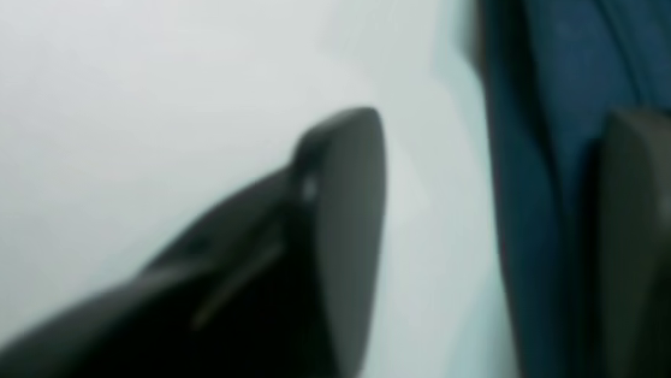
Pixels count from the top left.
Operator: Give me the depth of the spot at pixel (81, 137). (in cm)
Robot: 10.7 centimeters
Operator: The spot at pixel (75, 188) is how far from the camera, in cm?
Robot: 10.7 centimeters
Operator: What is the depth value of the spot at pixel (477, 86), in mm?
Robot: 121 millimeters
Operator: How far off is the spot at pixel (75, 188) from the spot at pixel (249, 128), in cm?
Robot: 2.6 centimeters
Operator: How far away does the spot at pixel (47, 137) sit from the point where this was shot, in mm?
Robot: 106 millimeters
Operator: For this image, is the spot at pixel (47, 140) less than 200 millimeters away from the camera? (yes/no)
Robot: yes
